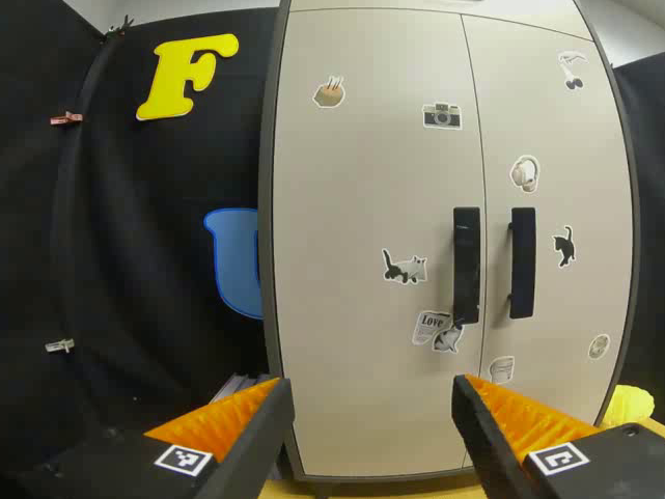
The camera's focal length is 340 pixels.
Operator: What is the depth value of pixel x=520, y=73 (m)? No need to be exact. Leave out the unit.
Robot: 0.34
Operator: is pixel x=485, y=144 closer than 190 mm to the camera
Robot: no
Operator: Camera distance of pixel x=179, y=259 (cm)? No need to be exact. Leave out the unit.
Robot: 79
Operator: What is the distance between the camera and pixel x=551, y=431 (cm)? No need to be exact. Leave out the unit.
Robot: 8
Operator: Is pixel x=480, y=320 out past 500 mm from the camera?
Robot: no
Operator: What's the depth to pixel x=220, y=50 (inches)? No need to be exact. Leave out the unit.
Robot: 29
